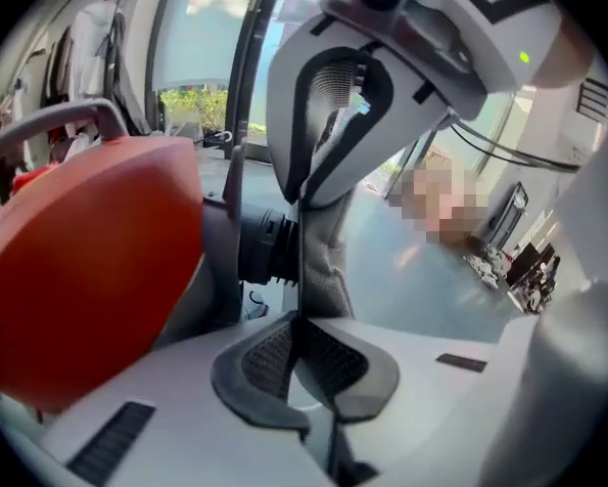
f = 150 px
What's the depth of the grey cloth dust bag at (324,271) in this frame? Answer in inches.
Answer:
4.4 inches
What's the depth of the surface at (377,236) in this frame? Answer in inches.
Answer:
34.6 inches
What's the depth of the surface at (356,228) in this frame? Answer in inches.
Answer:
34.3 inches
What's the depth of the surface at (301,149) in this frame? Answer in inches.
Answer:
3.9 inches
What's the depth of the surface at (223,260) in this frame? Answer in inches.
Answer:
3.7 inches
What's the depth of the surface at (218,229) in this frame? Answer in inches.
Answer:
3.5 inches
